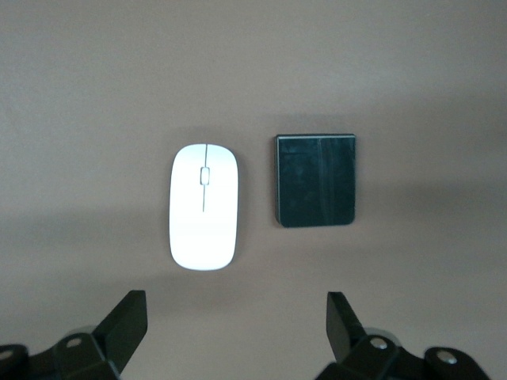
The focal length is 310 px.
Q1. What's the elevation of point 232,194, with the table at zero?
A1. about 0.9 inches

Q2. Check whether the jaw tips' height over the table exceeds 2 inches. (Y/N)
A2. Y

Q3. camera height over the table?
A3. about 11.1 inches

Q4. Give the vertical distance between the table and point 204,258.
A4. about 0.8 inches

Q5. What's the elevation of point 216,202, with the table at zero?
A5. about 0.9 inches

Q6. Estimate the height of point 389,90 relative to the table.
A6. about 0.0 inches

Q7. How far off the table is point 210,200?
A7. about 0.9 inches

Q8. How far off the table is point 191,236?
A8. about 0.9 inches

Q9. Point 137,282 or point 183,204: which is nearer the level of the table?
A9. point 137,282

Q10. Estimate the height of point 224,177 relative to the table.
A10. about 0.9 inches

